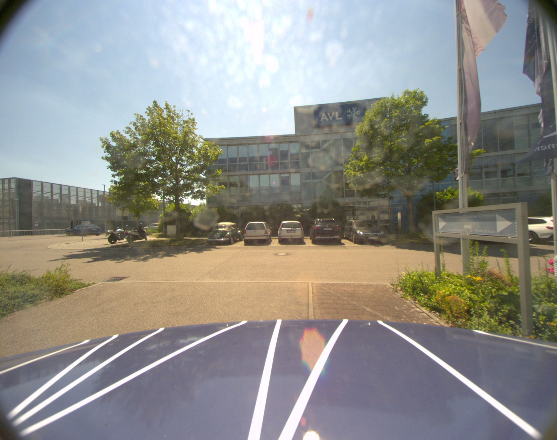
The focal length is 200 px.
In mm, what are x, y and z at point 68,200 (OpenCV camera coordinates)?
(-39190, -3972, 36276)

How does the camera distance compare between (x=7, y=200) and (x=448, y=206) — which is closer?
(x=448, y=206)

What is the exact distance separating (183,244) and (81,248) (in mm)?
6763

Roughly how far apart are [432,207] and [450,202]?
1272 mm

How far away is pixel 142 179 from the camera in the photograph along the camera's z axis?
37.0 feet

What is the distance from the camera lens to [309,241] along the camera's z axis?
49.2ft

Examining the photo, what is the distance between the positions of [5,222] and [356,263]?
5108cm

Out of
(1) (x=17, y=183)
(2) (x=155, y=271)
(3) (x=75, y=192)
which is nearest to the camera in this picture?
(2) (x=155, y=271)

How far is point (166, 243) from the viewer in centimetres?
1383

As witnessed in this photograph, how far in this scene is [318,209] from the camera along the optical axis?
1828 cm

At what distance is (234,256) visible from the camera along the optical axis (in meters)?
9.52

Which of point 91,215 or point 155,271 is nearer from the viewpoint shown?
point 155,271

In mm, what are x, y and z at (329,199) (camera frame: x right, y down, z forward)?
(5690, -2527, 22081)

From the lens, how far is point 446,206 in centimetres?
1651

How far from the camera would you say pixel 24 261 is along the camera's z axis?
8896 mm

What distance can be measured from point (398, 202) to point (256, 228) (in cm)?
1704

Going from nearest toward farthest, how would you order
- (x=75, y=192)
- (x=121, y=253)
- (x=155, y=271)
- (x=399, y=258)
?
(x=155, y=271) < (x=399, y=258) < (x=121, y=253) < (x=75, y=192)

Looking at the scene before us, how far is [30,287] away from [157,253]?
257 inches

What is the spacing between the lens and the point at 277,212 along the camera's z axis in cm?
1847

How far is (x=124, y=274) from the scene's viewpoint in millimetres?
6492

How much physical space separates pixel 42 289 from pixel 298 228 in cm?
1312

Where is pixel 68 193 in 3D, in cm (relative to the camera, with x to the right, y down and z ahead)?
(-3926, -529, 3630)

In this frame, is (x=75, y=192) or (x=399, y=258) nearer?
(x=399, y=258)
